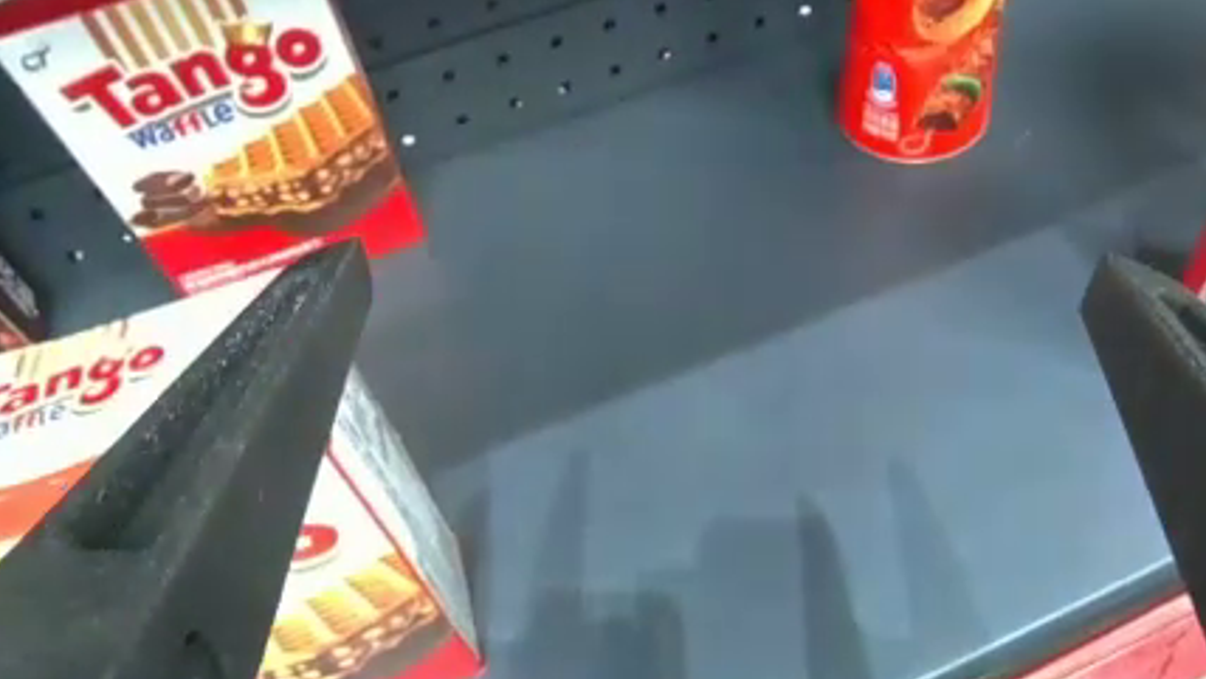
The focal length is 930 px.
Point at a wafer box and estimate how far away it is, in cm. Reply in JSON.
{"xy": [162, 21], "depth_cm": 28.5}
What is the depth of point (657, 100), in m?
0.441
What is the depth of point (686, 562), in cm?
29.6
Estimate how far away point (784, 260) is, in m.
0.373
